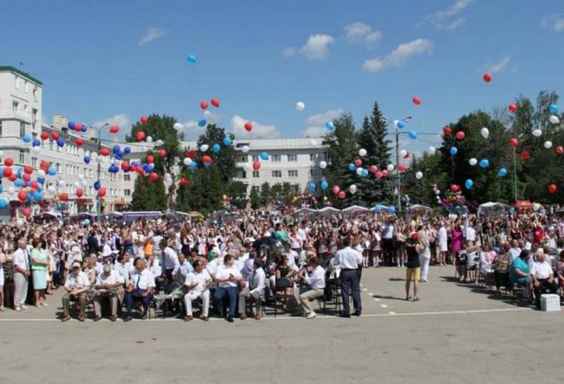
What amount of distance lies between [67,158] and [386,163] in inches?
1570

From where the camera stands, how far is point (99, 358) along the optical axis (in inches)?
323

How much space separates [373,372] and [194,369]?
7.97 ft

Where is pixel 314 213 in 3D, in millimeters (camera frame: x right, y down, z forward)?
(2745, 1830, 45781)

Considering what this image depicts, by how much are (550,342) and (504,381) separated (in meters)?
2.53

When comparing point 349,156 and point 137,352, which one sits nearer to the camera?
point 137,352

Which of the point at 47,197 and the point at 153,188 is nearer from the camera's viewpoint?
the point at 47,197

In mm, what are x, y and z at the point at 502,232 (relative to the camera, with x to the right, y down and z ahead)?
(8728, 1611, 21656)

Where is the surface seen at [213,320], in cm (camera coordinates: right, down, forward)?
(-142, 267, 1141)

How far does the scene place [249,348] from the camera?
8758 millimetres

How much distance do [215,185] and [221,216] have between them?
26684 mm

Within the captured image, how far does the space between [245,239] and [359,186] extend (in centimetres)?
3167

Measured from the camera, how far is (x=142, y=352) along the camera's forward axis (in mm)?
8516

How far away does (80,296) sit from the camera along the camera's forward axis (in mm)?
11633

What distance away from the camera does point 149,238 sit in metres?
18.2

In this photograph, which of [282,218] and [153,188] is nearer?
[282,218]

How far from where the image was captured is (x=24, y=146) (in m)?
57.1

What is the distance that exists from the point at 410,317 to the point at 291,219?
2627 centimetres

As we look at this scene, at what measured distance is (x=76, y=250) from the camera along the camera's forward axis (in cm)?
1653

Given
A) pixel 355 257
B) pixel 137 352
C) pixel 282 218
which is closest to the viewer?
pixel 137 352

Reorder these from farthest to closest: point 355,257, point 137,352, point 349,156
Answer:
point 349,156
point 355,257
point 137,352

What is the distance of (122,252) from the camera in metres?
14.7

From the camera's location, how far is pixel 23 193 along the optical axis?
26.2 meters
